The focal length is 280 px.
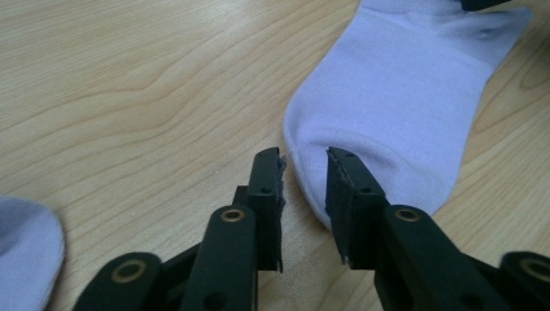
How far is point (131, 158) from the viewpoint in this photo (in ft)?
0.396

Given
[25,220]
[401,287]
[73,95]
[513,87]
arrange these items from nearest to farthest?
[401,287] < [25,220] < [73,95] < [513,87]

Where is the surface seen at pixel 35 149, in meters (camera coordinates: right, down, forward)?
(-0.103, -0.003, 0.120)

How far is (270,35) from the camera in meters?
0.162

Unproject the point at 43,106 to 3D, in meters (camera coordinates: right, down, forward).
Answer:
(-0.108, -0.023, 0.130)

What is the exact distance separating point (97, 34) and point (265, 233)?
151mm

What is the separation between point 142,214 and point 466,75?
0.178 meters

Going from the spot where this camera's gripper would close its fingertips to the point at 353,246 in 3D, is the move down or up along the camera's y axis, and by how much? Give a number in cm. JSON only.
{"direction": "down", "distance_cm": 1.7}

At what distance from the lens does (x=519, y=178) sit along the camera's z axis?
129 mm

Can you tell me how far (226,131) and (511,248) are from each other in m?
0.130

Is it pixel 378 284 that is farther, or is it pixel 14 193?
pixel 14 193

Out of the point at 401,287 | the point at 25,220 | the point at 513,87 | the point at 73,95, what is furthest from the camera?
the point at 513,87

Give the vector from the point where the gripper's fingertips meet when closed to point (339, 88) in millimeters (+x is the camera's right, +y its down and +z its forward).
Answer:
(21, -39, 20)

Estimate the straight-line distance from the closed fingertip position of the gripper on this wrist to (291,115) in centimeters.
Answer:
2.4

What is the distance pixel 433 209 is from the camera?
105 millimetres

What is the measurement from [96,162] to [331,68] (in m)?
0.118

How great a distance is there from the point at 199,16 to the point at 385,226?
0.157 metres

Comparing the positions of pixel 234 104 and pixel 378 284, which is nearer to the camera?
pixel 378 284

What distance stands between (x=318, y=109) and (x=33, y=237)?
0.391 ft

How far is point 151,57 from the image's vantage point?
5.84 inches

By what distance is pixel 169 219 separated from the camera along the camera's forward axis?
0.110m

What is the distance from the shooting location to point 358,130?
0.387ft

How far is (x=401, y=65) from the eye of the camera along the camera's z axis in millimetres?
150

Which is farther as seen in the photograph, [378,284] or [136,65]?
[136,65]

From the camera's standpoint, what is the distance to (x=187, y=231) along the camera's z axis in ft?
0.356

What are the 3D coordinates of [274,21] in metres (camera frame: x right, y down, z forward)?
(-0.001, -0.081, 0.168)

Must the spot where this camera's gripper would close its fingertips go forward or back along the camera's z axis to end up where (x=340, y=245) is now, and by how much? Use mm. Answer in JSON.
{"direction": "back", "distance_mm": 31}
